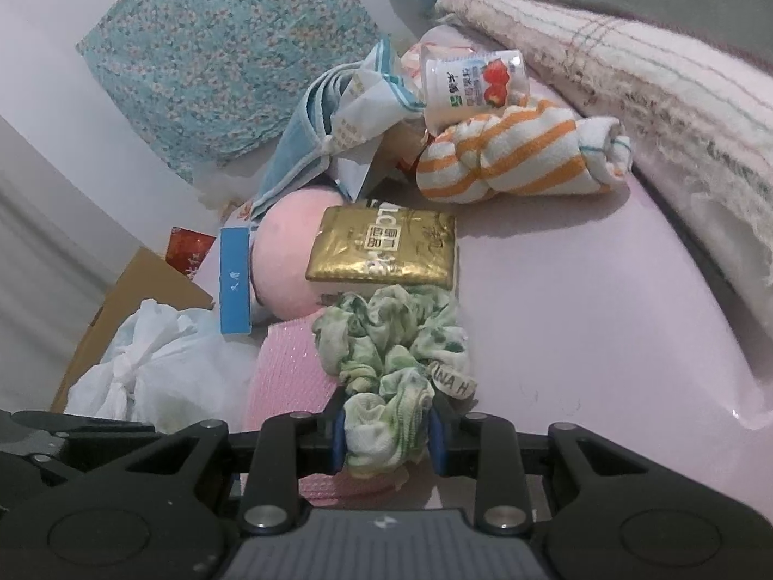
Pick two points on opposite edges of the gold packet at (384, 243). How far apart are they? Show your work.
True span: about 7.1 cm
Edge pixels: (315, 239), (455, 248)
Apparent span = sqrt((455 - 315)^2 + (248 - 239)^2) = 140 px
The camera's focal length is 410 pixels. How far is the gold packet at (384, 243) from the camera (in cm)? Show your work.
Depth = focal length * true span / apparent span = 410 * 7.1 / 140 = 20.8 cm
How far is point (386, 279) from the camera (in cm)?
18.6
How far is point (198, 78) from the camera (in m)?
1.609
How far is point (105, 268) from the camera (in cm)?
157.8
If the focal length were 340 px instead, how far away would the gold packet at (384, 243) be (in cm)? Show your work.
Depth = focal length * true span / apparent span = 340 * 7.1 / 140 = 17.2 cm
